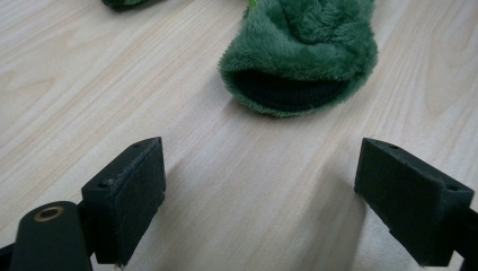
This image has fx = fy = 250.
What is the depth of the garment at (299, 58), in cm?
10.7
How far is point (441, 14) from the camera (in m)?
0.152
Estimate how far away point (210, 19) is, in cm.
14.8
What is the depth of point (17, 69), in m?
0.130
